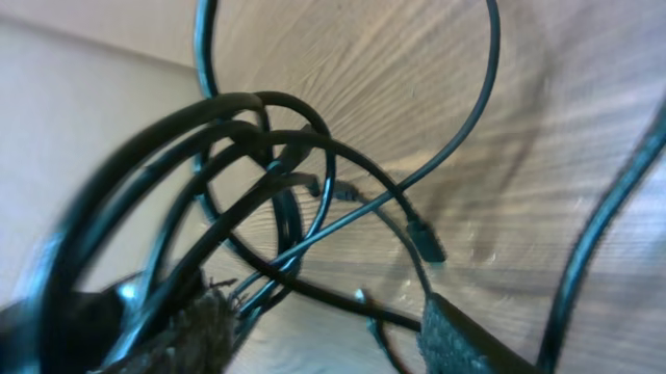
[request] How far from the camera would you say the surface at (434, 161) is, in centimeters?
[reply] 20.9
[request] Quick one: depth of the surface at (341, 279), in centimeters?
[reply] 28.4
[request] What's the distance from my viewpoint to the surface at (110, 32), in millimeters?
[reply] 699
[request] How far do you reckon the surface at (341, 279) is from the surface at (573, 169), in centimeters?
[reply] 19.0
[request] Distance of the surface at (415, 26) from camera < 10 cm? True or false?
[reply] False
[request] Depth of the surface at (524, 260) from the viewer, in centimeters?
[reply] 15.9
